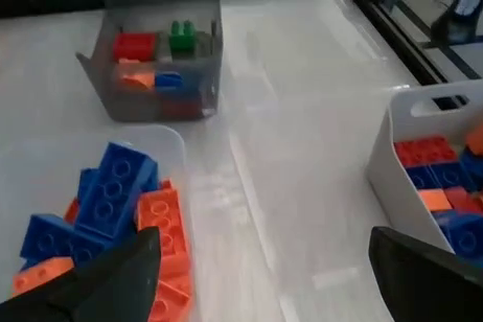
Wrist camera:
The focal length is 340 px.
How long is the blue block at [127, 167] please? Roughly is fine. About 7 cm.
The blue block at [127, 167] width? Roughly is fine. 4 cm, roughly.
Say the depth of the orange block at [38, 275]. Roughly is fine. Close to 21 cm.
